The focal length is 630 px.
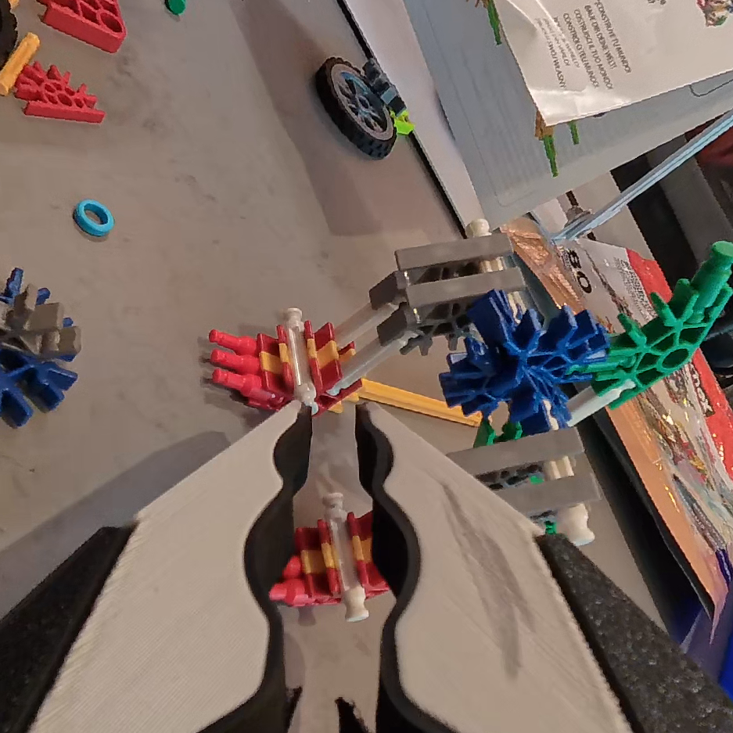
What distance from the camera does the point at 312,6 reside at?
13.24 inches

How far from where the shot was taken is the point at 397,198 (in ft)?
1.01

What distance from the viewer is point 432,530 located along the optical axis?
94mm

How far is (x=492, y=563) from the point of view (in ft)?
0.28

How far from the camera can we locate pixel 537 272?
0.35 metres

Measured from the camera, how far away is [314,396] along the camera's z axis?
0.18 meters

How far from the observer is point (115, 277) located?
0.554ft

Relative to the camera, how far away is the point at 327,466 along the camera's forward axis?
181 mm

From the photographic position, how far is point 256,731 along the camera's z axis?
2.47 inches
